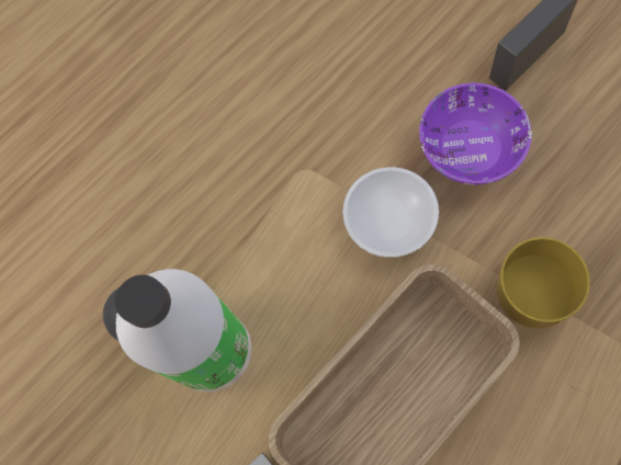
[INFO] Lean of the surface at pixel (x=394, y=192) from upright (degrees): 61 degrees
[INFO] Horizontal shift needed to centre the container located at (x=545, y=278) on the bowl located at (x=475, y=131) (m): 0.140 m
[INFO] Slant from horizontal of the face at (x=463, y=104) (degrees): 50 degrees
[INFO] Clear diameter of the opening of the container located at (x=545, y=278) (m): 0.066 m
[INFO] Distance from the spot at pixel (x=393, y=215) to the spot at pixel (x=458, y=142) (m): 0.090 m
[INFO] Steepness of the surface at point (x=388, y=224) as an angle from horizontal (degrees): 0 degrees
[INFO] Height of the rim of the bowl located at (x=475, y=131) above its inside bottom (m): 0.029 m
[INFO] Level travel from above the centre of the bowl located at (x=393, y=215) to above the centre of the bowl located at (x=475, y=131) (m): 0.099 m
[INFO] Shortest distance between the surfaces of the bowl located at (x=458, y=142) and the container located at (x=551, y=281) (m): 0.058 m
